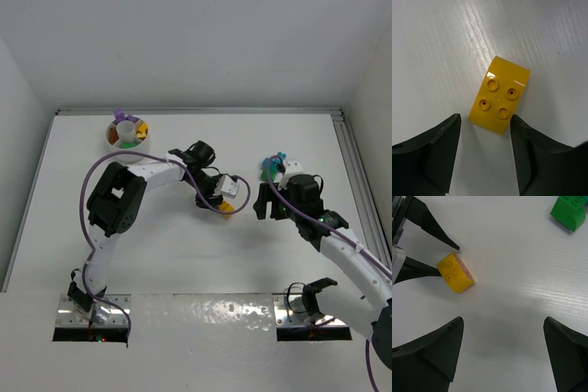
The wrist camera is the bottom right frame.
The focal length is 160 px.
how much left or right till im lined up with the green lego at pixel column 568, row 212
Tell me briefly. -> Probably 93 millimeters to the right.
How far would the fingers have to move in a straight line to touch the yellow lego at pixel column 456, row 273? Tell me briefly. -> I'd put it at 135 millimeters.
Along the approach direction, how far must the gripper still advance to reach the green lego at pixel column 568, row 212? Tell me briefly. -> 154 millimeters or so.
